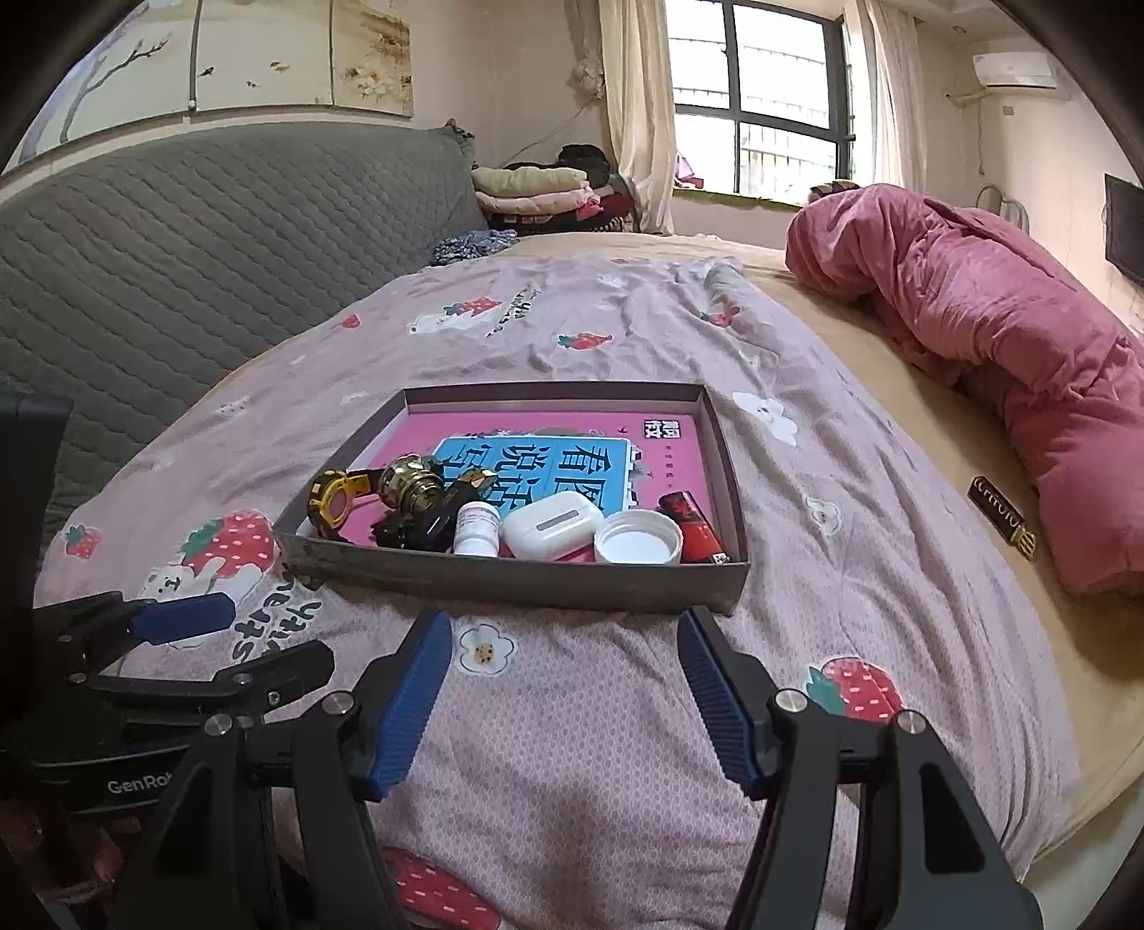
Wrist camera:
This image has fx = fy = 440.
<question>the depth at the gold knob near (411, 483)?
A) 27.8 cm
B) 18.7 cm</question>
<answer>A) 27.8 cm</answer>
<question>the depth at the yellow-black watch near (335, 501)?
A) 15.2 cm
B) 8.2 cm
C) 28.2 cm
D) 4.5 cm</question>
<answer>C) 28.2 cm</answer>
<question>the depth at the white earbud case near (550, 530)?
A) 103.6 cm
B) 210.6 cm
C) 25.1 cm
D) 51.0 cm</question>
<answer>C) 25.1 cm</answer>
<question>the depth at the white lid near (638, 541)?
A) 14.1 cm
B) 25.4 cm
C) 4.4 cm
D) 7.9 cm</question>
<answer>B) 25.4 cm</answer>
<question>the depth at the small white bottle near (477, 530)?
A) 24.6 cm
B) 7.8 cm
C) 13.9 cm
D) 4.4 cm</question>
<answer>A) 24.6 cm</answer>
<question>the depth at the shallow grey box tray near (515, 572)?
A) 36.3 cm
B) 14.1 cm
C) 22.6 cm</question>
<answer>C) 22.6 cm</answer>
